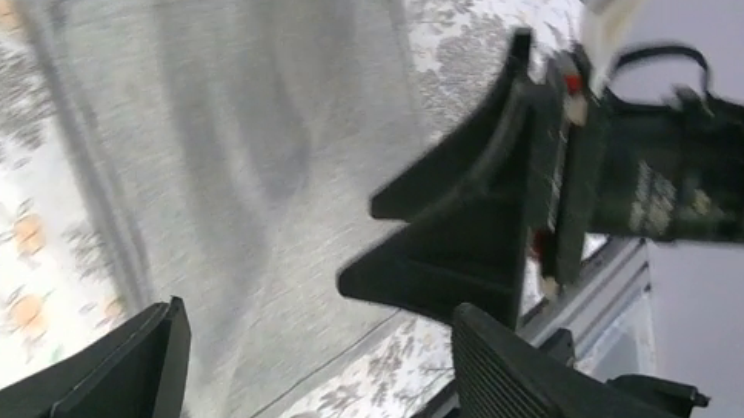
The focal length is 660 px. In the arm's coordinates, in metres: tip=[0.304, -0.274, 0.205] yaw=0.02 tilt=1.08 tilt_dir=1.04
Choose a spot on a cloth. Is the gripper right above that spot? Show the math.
Cloth: pixel (232, 85)
Going straight down, the gripper lands at: (11, 262)
Error right in the picture ~ 0.117 m
Error up in the picture ~ 0.092 m
Picture right, in the arm's axes = (cos(yaw), sin(yaw)) = (cos(0.02), sin(0.02)) = (1.000, 0.020)
Picture up, in the arm's axes = (-sin(yaw), cos(yaw)) = (-0.020, 1.000)
Move = error right * picture right + error up * picture up = 0.117 * (1.000, 0.020) + 0.092 * (-0.020, 1.000) = (0.115, 0.094) m
New position = tip + move = (0.304, -0.274) + (0.115, 0.094) = (0.419, -0.180) m
Length of the move = sqrt(0.115**2 + 0.094**2) = 0.149 m
Lined up (within 0.02 m)? 0.149 >= 0.02, so no
